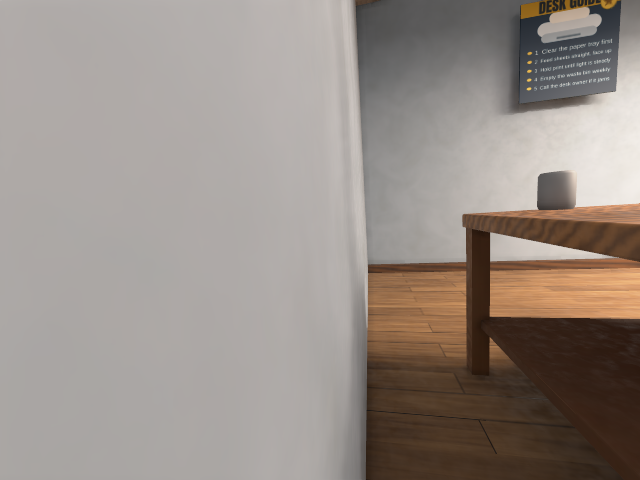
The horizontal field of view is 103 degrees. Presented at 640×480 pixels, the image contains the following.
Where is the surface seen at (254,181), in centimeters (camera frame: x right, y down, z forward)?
(-2.6, -2.3, 10.1)

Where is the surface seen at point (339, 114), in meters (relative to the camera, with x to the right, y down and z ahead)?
(0.035, -0.225, 0.455)

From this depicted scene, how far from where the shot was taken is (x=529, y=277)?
8.115 feet

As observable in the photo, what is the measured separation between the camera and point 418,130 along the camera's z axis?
283.7 cm

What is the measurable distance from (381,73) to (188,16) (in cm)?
338.4

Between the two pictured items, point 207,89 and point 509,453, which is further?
point 509,453

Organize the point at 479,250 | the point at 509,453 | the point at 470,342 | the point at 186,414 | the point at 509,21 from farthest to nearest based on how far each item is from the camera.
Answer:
the point at 509,21 → the point at 470,342 → the point at 479,250 → the point at 509,453 → the point at 186,414

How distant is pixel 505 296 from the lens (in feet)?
6.67

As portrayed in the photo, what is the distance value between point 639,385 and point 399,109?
285.6 centimetres

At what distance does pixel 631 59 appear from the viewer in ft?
7.93

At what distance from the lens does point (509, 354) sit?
882mm

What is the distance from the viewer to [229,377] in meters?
0.08

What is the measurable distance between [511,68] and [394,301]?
268.8cm

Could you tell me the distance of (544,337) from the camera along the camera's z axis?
93.0cm

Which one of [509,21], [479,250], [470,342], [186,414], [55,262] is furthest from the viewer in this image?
[509,21]

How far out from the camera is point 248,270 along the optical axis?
9.3 cm

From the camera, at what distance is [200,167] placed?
6.9 cm

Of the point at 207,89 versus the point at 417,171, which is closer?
the point at 207,89

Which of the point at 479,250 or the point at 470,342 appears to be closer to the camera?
the point at 479,250

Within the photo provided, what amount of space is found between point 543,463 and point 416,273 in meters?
2.22

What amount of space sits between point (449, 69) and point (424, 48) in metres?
0.35

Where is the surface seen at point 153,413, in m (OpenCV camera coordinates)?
(-0.033, 0.035, 0.051)

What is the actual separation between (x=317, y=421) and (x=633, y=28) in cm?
424.7
